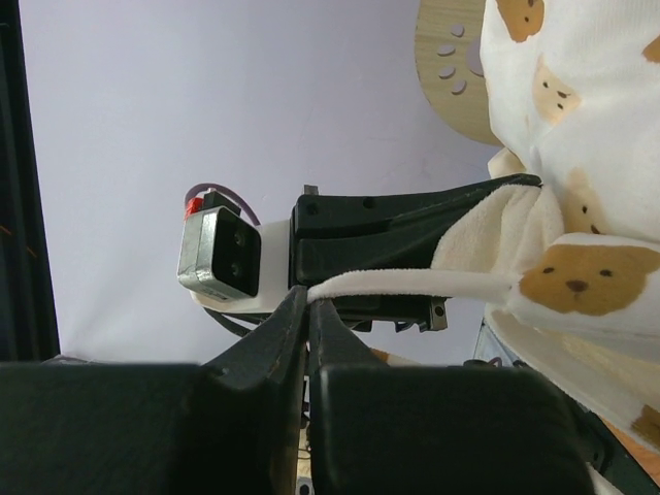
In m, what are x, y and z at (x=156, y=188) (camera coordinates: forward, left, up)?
(0.807, 0.345, 0.114)

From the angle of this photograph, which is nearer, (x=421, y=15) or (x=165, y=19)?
(x=421, y=15)

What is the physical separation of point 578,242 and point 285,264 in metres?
0.147

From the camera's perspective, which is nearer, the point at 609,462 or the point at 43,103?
the point at 609,462

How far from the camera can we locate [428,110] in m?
0.724

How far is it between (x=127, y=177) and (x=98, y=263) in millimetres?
211

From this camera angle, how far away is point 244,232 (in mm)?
227

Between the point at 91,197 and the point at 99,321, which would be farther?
the point at 99,321

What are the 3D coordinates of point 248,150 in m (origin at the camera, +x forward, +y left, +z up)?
(0.768, 0.151, 0.182)

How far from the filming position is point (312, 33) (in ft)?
2.293

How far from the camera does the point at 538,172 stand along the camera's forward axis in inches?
7.74

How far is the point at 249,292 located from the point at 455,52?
385 millimetres

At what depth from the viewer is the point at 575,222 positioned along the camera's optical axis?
6.22 inches

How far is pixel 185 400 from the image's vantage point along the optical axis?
0.032m

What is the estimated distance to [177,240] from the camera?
2.751 feet

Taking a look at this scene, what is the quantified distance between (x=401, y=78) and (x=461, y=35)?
279 mm

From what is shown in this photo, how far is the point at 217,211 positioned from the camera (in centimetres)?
20.8

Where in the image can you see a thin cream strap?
[413,281]
